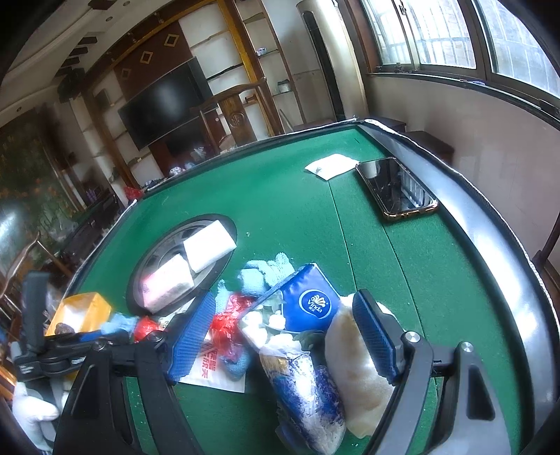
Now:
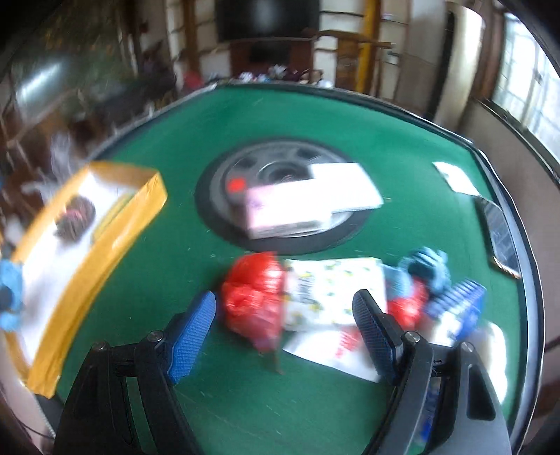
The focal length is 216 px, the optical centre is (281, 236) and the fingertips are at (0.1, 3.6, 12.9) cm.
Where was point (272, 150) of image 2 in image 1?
[168, 241]
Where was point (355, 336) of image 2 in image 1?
[212, 357]
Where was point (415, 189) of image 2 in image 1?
[281, 206]
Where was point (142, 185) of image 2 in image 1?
[89, 304]
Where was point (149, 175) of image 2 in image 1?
[93, 295]
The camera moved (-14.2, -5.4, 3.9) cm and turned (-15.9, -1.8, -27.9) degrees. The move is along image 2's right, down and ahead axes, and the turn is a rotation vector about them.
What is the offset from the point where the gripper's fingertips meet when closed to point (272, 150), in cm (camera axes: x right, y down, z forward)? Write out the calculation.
In image 1: (168, 241)
Lens distortion: too large to triangulate
Estimated depth: about 30.7 cm
Right of the camera: about -1.3 cm
Down from the camera: about -13.1 cm
Offset = (right, down, depth) - fingertips = (-1.3, -13.1, 30.7) - (0.1, 3.6, 12.9) = (-1.4, -16.7, 17.8) cm
Would closing now pinch that exact spot? no
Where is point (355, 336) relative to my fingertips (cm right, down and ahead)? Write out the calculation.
In image 1: (212, 357)
Lens distortion: too large to triangulate
Estimated depth: about 14.4 cm
Right of the camera: about 5.6 cm
Down from the camera: about 7.5 cm
Offset = (right, down, depth) - fingertips = (5.6, 7.5, 14.4) - (0.1, 3.6, 12.9) = (5.5, 3.9, 1.5) cm
Would closing now pinch that exact spot? no
